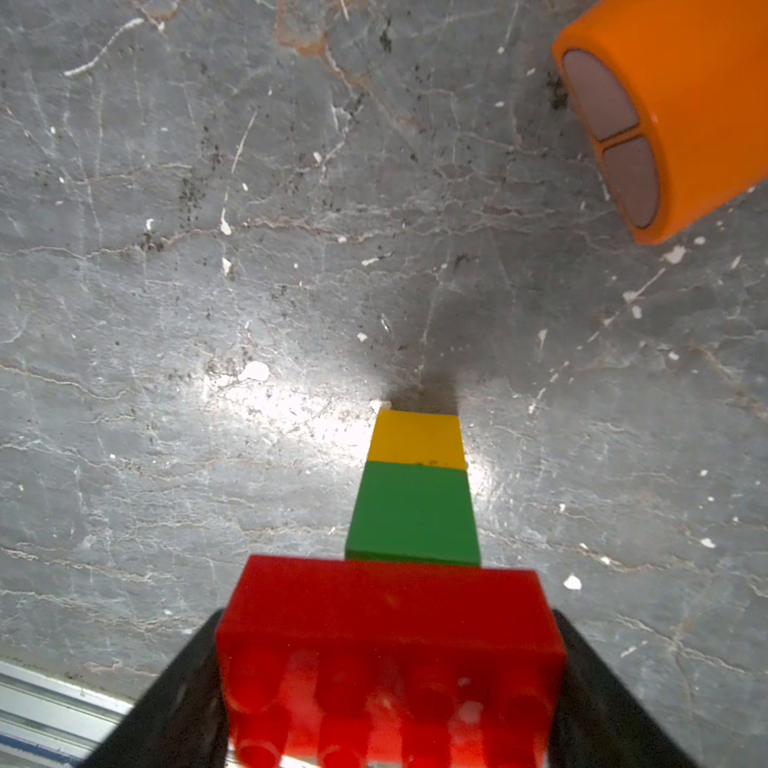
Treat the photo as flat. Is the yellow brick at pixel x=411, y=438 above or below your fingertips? In the photo, the yellow brick at pixel x=411, y=438 is above the fingertips.
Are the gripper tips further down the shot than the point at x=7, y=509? Yes.
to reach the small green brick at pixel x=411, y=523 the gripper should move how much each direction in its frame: Relative to the gripper's fingertips, the small green brick at pixel x=411, y=523 is positioned 4 mm right, 9 mm up and 21 mm forward.
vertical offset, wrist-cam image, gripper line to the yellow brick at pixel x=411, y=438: In the wrist camera image, the vertical offset of the yellow brick at pixel x=411, y=438 from the gripper's pointing line is 6 mm up.
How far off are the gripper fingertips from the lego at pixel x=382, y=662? Distance from the fingertips to the lego at pixel x=382, y=662: 17 mm.
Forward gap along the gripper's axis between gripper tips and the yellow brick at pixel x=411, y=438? Measured along the approach axis, the fingertips are short of the yellow brick at pixel x=411, y=438 by 62 mm.
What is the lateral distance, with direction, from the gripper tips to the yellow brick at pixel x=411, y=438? Compared with the fingertips, the yellow brick at pixel x=411, y=438 sits off to the side by 6 mm right.
